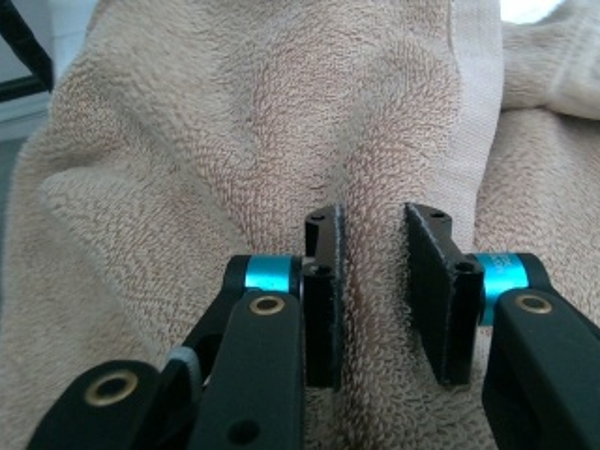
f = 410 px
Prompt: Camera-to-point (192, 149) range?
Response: 14.0 cm.

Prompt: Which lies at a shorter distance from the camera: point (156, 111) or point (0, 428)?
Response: Point (0, 428).

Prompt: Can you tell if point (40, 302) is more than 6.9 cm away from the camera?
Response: Yes.

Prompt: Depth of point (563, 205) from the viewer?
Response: 16.7 cm.

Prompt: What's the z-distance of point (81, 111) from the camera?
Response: 16.4 cm.

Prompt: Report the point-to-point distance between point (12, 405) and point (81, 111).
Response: 10.4 cm.

